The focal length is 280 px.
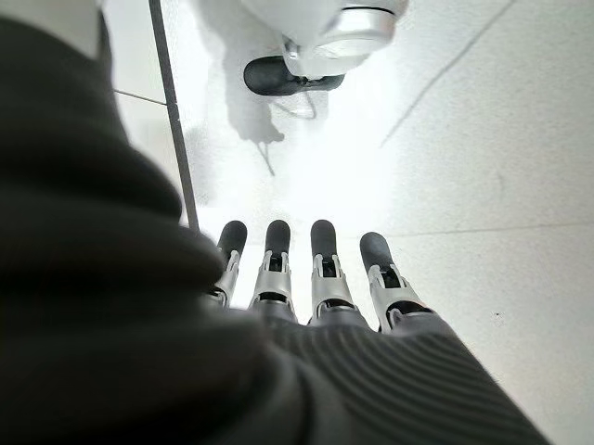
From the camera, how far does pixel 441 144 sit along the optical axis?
51.0cm

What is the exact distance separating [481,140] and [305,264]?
15.91 inches

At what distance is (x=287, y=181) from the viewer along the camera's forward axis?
561mm

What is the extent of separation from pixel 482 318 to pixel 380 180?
384 mm

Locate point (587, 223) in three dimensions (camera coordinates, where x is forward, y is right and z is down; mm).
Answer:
(518, 607, -2)

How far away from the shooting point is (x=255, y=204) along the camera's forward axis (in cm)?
58.1

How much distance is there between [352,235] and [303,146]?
21.2 cm

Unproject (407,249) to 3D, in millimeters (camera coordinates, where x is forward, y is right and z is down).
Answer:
(575, 280, 51)

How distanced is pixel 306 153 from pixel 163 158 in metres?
0.262

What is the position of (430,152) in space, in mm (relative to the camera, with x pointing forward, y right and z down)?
(516, 293, -136)

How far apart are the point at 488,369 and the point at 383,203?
0.473 metres

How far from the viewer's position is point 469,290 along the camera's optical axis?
1.918 feet

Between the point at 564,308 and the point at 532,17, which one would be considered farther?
the point at 564,308

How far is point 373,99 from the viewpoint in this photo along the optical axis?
50.2 centimetres

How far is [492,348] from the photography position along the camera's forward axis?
0.616 metres

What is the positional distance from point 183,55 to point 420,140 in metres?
0.467

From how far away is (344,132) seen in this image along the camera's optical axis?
523mm

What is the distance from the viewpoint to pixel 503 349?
61.4 centimetres

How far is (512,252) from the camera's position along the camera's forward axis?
55.1 cm
